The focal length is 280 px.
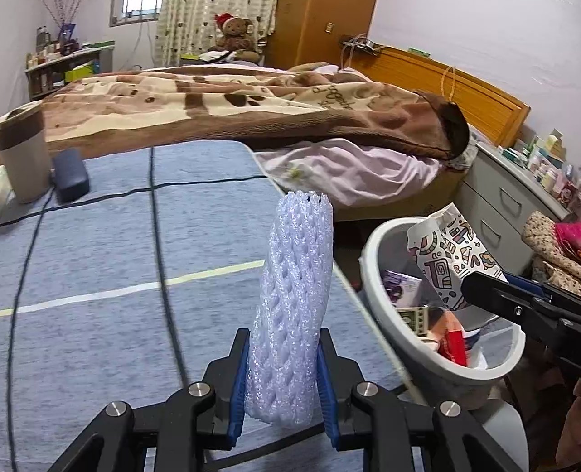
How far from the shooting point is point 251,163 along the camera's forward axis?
411mm

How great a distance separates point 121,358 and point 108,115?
2.584 ft

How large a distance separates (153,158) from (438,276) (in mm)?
404

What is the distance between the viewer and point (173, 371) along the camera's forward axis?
0.549 feet

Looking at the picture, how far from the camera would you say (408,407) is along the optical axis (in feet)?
0.217

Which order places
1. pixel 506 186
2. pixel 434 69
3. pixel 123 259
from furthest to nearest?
pixel 434 69, pixel 506 186, pixel 123 259

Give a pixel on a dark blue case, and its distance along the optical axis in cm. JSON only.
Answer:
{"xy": [70, 175], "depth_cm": 29.2}

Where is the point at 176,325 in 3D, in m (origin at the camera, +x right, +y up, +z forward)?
(-0.089, -0.068, 0.196)

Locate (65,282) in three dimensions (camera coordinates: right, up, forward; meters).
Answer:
(-0.211, -0.037, 0.196)

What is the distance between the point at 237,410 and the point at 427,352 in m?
0.198

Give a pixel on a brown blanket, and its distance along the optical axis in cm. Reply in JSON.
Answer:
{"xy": [242, 105], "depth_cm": 84.1}

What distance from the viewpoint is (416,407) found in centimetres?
6.6

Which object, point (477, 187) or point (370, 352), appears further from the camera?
point (477, 187)

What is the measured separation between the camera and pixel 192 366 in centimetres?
17.4

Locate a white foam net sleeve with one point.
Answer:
[295,304]

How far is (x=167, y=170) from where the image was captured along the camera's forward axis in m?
0.361

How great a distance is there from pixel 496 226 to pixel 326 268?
3.066 ft

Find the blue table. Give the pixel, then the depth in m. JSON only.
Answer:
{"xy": [84, 309], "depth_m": 0.184}

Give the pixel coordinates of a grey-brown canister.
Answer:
[22,155]

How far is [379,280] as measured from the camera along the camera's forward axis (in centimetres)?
26.3

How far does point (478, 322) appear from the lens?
137mm

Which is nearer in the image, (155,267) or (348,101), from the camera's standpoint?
(155,267)

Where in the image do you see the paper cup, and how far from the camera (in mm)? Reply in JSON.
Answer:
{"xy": [446, 250], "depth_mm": 151}
